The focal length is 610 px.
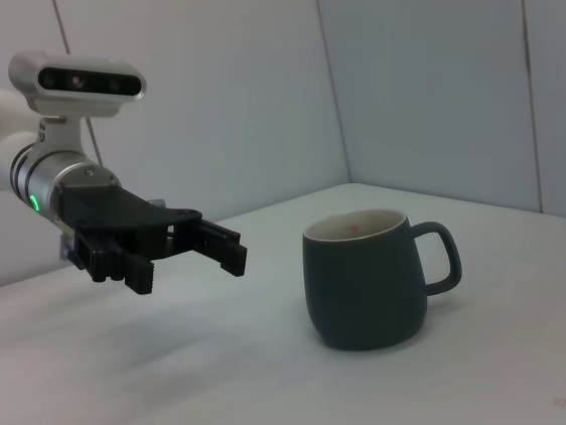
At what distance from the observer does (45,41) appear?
2.681 feet

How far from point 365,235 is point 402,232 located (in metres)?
0.051

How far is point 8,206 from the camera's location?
824 mm

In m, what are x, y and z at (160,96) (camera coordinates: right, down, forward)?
(-0.175, -0.167, 0.888)

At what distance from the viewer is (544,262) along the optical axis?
54.7 cm

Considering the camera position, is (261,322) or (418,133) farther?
(418,133)

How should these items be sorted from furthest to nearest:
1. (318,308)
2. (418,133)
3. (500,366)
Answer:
(418,133), (318,308), (500,366)

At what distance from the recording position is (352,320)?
1.468 feet

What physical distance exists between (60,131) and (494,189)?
48.9 centimetres

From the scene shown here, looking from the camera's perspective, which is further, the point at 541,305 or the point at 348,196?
the point at 348,196

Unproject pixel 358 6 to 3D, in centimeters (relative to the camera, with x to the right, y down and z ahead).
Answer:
(10.8, -29.5, 87.7)

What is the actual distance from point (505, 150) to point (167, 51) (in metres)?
0.486

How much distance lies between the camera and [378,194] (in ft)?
2.962

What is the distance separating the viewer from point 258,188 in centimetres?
96.9

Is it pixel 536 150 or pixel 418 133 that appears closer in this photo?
pixel 536 150

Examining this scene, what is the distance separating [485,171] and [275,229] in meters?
0.284

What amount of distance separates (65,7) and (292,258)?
1.492 feet

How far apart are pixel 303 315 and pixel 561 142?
0.327 meters

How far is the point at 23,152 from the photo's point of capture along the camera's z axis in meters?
0.512

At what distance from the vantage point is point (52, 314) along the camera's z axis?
66.5 cm

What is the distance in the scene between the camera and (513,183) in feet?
2.289

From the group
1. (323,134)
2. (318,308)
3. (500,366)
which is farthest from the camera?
(323,134)

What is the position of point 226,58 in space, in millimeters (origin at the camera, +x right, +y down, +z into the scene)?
(-85, -230, 920)
